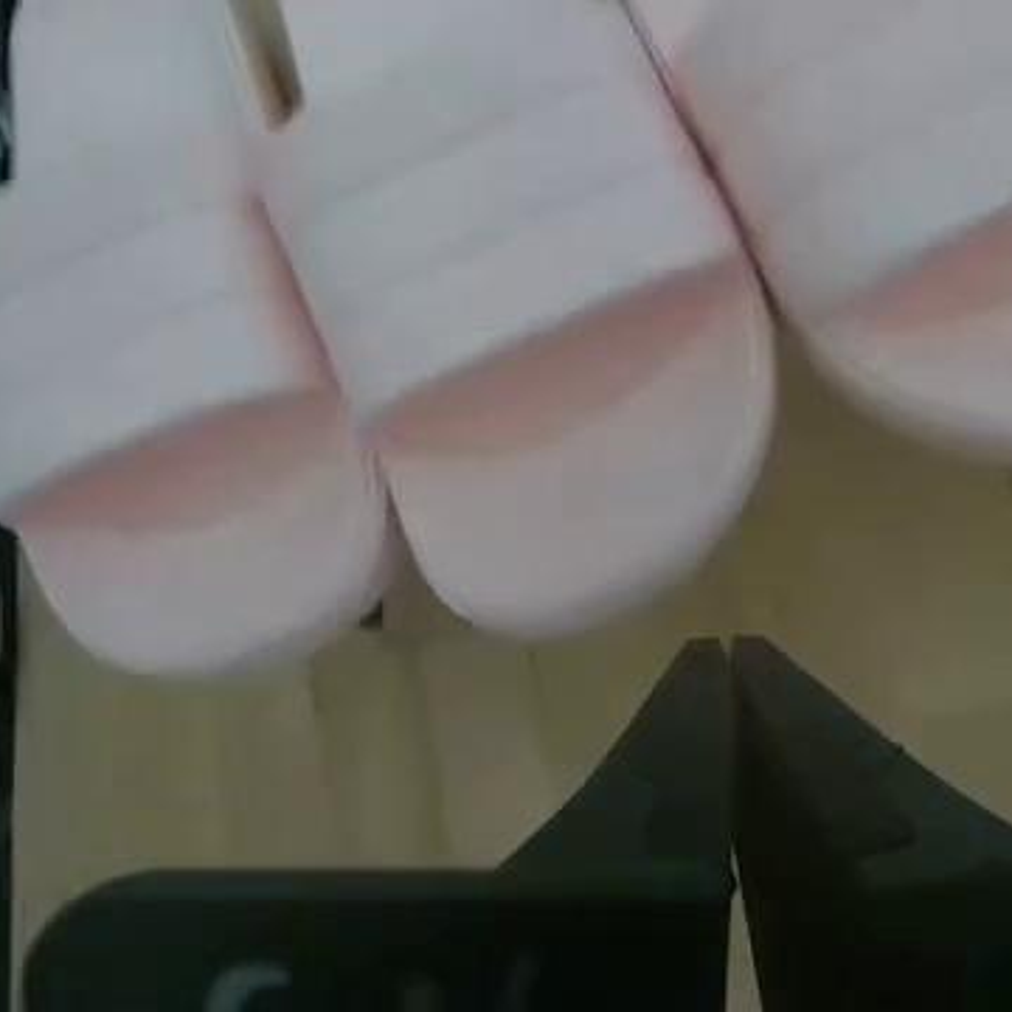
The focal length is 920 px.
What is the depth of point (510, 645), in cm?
37.5
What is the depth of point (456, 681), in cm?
37.4
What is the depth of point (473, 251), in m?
0.192
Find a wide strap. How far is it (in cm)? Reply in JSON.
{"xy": [493, 198], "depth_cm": 19.3}
